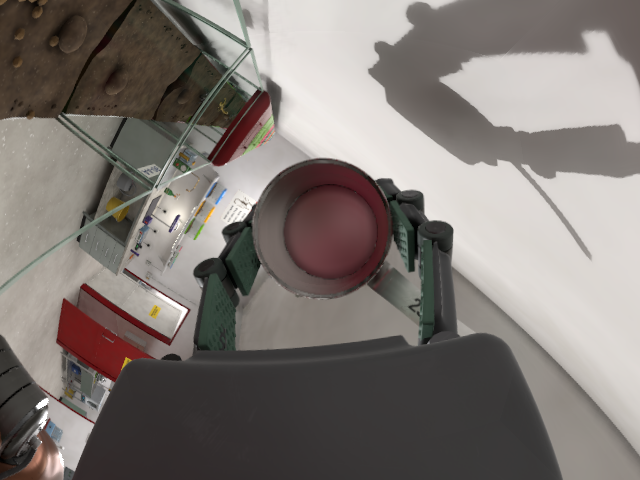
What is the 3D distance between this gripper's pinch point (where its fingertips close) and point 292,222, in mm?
37

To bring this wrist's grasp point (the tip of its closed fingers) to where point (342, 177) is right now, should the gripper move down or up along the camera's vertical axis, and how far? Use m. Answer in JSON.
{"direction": "up", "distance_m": 0.026}

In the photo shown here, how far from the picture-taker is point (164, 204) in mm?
3270

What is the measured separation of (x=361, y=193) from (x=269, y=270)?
84 millimetres

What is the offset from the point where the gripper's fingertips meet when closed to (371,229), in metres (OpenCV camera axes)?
(0.035, 0.007, 0.021)

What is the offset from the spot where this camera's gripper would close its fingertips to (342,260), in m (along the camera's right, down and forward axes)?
(0.014, 0.030, 0.024)

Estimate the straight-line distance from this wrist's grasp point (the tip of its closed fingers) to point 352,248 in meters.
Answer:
0.04

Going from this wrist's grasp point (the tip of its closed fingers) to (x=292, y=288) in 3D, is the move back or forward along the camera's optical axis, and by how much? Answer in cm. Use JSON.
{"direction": "back", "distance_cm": 2.0}

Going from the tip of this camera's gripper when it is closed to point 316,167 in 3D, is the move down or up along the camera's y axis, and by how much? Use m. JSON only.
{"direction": "up", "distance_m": 0.029}

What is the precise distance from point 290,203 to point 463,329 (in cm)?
14.5

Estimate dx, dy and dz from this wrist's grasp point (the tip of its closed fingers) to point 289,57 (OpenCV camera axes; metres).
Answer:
(-0.030, -0.154, 0.035)

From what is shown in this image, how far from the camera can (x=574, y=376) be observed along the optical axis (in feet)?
1.50

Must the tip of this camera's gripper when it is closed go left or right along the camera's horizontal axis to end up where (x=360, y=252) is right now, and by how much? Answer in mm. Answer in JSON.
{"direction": "right", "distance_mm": 27}

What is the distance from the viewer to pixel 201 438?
0.110 ft

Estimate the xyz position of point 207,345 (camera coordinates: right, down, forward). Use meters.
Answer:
(-0.037, 0.035, 0.078)

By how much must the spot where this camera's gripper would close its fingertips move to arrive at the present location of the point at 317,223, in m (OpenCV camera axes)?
(-0.004, 0.003, 0.027)

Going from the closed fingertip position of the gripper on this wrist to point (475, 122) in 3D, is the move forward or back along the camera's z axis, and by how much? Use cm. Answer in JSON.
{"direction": "back", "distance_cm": 6.3}

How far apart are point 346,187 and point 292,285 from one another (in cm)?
8.5

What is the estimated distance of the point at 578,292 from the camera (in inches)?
5.55

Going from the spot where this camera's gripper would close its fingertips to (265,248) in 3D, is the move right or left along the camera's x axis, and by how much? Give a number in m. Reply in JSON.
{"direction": "left", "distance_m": 0.035}
